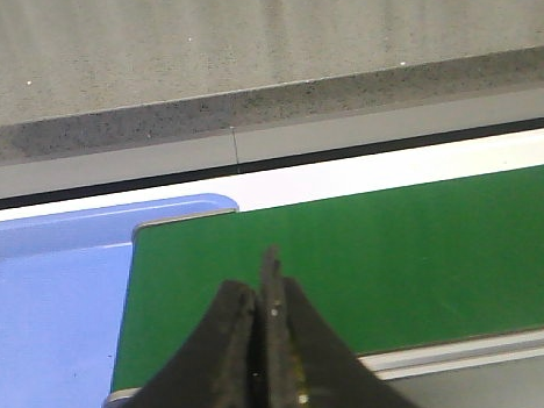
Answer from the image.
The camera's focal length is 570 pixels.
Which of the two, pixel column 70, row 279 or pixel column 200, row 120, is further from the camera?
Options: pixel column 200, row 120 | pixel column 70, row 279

pixel column 200, row 120

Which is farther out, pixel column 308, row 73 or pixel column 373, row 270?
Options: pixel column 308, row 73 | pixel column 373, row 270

pixel column 308, row 73

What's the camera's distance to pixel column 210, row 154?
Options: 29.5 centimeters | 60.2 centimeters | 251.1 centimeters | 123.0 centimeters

60.2 centimeters

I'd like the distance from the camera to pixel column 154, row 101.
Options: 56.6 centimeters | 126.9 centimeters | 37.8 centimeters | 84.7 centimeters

56.6 centimeters

